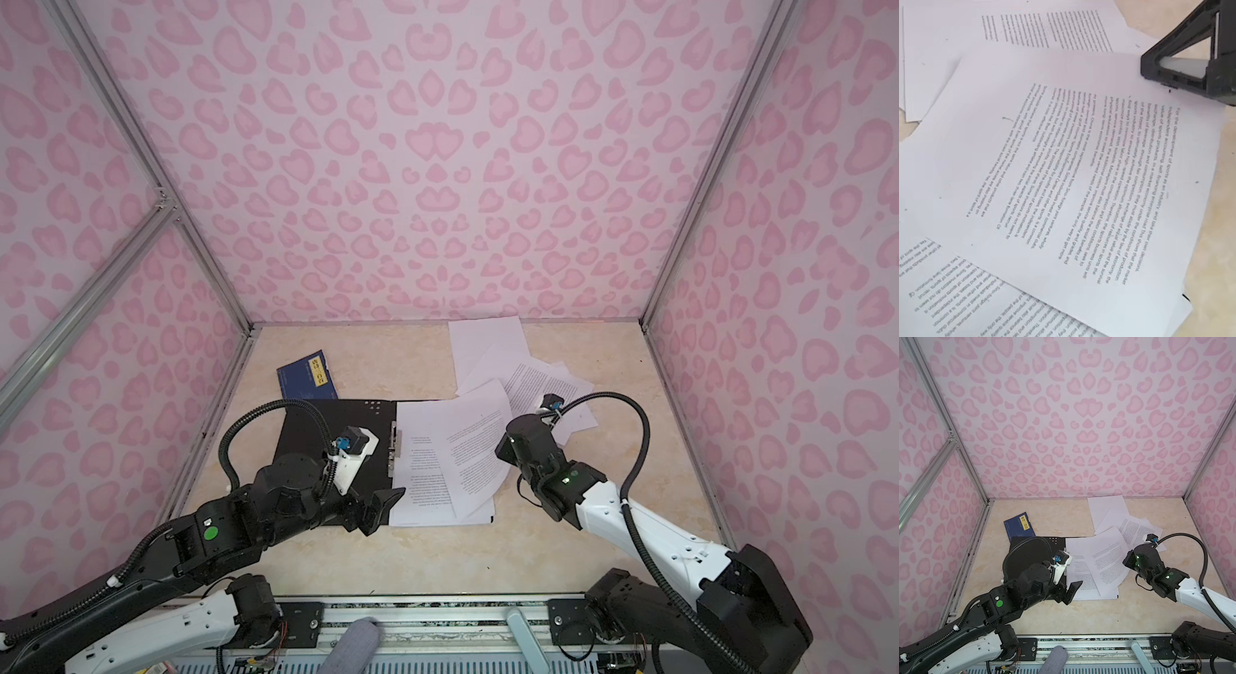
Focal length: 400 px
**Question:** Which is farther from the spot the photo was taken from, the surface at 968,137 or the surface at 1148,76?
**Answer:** surface at 968,137

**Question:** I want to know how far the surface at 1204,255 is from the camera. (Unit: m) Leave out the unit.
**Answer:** 0.379

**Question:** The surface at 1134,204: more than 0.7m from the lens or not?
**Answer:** nope

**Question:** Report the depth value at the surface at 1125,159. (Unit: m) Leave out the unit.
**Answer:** 0.438

